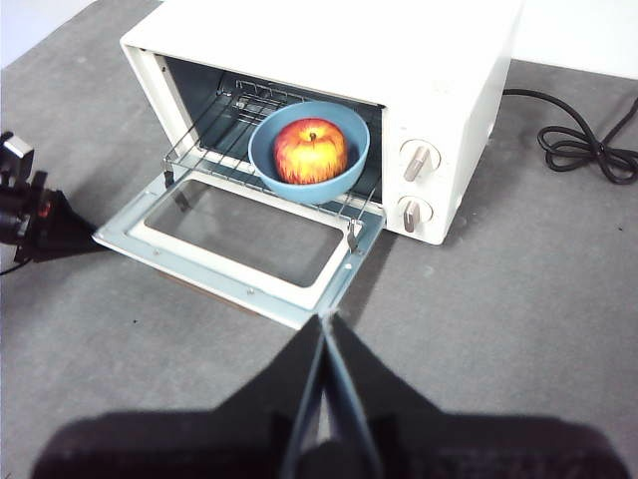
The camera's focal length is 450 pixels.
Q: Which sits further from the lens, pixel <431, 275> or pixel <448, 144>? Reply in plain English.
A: Probably pixel <431, 275>.
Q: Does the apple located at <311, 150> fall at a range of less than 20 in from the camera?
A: yes
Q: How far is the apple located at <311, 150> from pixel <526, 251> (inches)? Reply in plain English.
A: About 10.8 in.
